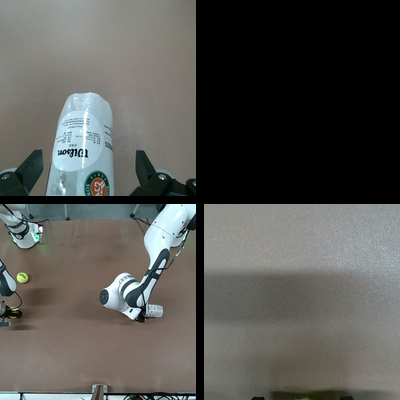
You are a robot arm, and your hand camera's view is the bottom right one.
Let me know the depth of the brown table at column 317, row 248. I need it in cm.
13.6 cm
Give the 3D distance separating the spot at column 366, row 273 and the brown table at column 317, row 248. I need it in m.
0.030 m
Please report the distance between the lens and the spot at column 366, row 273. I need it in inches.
5.3 in
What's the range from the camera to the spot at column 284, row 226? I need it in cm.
13.6 cm
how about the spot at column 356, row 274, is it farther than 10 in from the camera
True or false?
false
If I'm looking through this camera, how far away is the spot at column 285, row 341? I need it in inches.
5.7 in
